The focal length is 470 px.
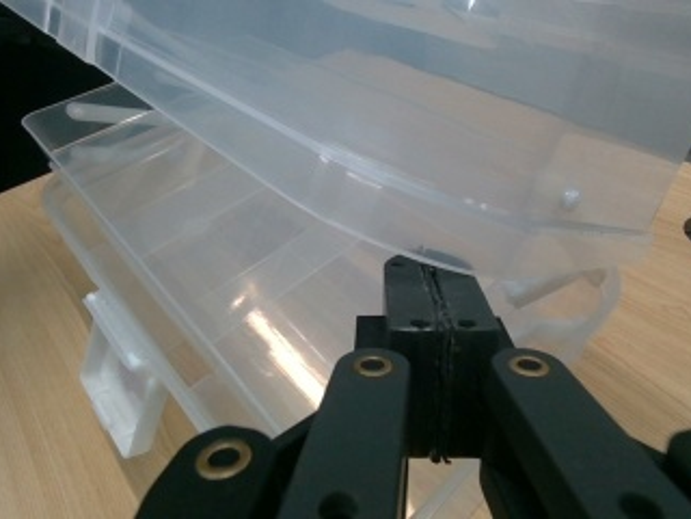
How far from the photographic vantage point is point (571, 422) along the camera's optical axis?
0.06 metres

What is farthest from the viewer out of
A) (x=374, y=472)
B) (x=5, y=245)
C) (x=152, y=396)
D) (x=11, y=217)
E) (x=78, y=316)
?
(x=11, y=217)

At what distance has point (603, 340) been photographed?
29.5 cm

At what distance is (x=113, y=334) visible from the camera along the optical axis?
226 millimetres

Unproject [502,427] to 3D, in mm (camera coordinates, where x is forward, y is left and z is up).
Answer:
(68, -23, -25)

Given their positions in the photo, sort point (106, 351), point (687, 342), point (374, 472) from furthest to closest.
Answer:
point (687, 342), point (106, 351), point (374, 472)

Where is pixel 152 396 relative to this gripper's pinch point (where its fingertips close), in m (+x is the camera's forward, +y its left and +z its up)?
(0.108, 0.105, -0.054)

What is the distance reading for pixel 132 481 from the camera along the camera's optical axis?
275 millimetres

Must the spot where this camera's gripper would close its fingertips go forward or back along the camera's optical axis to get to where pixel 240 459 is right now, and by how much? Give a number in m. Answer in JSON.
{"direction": "back", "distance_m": 0.051}

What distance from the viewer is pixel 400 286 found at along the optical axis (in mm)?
98

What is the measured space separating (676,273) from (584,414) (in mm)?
341

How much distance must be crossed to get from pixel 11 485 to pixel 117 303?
5.60 inches

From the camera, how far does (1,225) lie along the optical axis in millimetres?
478

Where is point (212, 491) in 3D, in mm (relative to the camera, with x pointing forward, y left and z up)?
(54, 15, -26)

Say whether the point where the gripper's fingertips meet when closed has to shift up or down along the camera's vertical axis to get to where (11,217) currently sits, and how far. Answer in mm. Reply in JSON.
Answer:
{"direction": "up", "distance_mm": 50}

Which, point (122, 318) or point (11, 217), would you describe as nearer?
point (122, 318)

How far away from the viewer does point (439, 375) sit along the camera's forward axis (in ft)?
0.27

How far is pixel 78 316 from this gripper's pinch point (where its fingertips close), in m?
0.35

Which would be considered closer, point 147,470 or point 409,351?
point 409,351

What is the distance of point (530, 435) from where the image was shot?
0.191 feet

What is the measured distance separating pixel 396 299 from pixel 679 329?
0.963ft

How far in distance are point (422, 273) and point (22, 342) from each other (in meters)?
0.36

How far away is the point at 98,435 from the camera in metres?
0.30

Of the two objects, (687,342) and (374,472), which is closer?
(374,472)

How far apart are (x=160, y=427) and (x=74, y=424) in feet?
0.19

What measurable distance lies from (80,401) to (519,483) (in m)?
0.33

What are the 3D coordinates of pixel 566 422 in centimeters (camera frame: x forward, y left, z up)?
(5.8, -2.9, -2.1)
